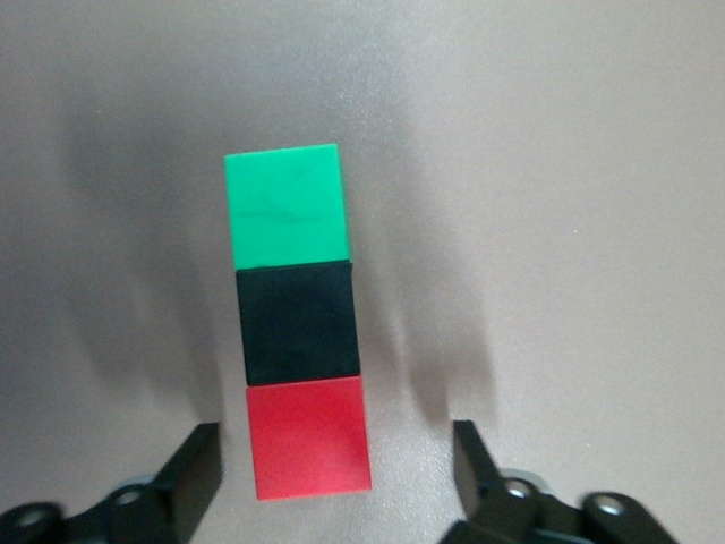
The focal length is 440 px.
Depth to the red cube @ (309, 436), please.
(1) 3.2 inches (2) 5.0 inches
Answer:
2
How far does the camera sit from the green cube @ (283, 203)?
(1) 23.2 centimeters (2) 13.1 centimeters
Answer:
2
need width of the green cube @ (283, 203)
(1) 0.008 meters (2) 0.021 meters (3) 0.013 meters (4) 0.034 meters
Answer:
4
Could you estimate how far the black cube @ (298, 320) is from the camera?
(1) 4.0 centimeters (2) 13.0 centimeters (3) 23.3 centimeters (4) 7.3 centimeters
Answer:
2
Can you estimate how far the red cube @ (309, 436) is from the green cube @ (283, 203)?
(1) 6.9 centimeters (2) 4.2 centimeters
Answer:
1
